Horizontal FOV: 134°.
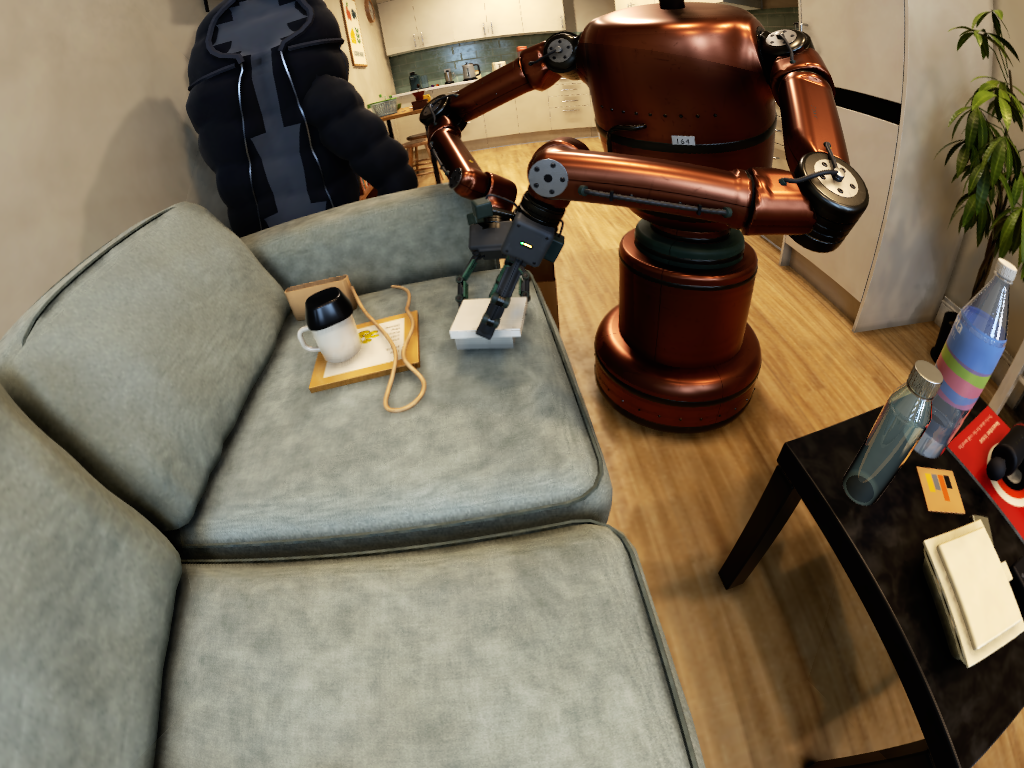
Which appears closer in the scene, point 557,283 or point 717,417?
point 717,417

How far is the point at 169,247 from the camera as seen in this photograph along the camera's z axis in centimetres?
66.0

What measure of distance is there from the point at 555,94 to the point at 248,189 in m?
4.619

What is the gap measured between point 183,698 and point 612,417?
1203 mm

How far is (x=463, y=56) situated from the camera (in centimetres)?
447.0

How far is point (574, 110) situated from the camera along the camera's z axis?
455.1cm

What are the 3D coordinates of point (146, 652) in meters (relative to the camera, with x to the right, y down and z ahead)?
(-0.440, 0.323, 0.323)

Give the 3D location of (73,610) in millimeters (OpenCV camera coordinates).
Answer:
(-474, 245, 254)

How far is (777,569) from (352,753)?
0.930m

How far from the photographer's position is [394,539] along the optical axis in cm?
55.5

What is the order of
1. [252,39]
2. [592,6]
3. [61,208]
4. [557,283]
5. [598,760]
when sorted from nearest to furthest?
[598,760] → [61,208] → [252,39] → [557,283] → [592,6]

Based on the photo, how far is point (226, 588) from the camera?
1.508 feet

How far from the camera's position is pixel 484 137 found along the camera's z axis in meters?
4.741

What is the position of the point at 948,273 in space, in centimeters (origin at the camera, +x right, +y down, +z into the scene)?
(198.5, -50.2, 123.4)

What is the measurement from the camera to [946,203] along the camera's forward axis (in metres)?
1.020

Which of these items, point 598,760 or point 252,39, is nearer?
point 598,760

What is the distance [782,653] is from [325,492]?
933 millimetres

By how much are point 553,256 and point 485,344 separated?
227 mm

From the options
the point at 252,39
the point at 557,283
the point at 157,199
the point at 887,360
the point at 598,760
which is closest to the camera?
the point at 598,760

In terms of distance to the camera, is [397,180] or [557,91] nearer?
[397,180]

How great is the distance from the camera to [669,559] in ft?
2.956

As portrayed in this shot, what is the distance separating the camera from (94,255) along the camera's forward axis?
54.8 cm

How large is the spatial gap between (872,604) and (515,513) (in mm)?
496
